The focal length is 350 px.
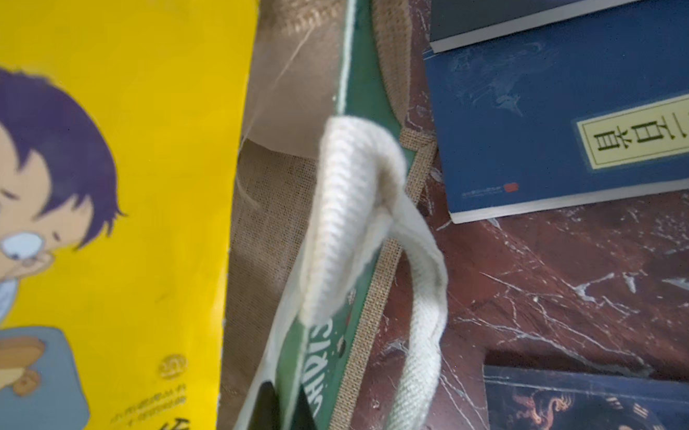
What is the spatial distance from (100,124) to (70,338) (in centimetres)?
5.0

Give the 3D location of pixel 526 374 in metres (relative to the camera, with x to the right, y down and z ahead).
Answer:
(0.102, 0.086, 0.233)

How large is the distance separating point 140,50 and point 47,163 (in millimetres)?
27

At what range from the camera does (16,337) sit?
0.066m

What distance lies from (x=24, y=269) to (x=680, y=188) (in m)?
0.294

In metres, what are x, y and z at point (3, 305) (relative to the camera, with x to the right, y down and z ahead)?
(-0.071, 0.018, 0.062)

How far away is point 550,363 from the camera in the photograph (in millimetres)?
241

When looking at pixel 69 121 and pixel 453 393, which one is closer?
pixel 69 121

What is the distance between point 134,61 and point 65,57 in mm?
12

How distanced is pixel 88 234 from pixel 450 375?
246 millimetres

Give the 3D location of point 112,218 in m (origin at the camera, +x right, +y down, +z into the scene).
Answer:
(-0.052, 0.001, 0.070)

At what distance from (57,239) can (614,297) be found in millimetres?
273

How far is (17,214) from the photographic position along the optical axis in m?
0.057

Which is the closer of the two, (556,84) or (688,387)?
(688,387)

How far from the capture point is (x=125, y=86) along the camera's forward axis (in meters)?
0.061

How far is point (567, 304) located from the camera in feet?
0.793

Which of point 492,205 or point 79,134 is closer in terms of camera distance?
point 79,134

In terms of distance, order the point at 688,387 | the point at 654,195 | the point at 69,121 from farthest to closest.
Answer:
1. the point at 654,195
2. the point at 688,387
3. the point at 69,121

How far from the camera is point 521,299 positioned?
0.250 meters

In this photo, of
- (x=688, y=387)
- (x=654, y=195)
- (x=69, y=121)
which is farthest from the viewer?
(x=654, y=195)

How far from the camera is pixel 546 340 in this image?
24.3 cm

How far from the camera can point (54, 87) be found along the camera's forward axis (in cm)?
5.3

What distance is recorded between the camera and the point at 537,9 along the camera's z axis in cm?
25.0
